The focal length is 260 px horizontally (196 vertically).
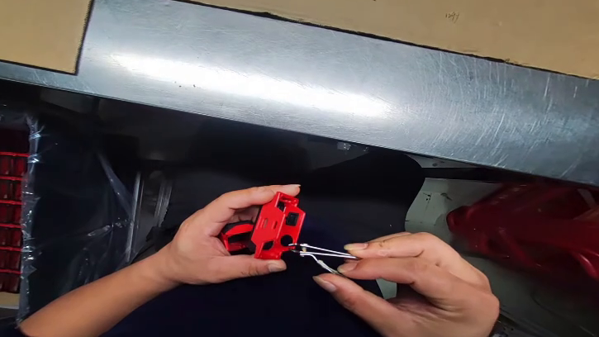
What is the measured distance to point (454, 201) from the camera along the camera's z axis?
1.228m

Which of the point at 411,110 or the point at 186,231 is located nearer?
the point at 186,231

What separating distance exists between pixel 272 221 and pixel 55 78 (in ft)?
0.867

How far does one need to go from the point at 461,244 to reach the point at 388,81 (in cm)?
116.3

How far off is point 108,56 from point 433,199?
1247 millimetres

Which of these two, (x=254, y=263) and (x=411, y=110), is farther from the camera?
(x=411, y=110)

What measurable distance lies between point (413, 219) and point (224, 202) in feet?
3.764

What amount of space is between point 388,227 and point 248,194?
0.381m

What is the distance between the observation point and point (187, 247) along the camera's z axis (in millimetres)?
185

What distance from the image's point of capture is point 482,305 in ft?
0.502

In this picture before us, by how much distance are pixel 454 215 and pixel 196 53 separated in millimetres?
1251

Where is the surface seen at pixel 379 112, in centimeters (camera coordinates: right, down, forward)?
(7.4, -7.0, 27.2)

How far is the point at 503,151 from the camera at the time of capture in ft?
0.971

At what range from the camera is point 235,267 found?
0.184m

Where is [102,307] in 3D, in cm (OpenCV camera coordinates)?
(-17.0, 16.1, 19.0)

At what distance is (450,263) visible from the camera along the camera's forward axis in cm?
17.1

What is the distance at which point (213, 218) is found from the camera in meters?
0.184

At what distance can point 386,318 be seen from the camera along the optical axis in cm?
15.8

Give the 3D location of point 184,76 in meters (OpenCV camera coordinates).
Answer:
(-0.108, -0.114, 0.240)

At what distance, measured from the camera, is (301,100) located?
259 mm
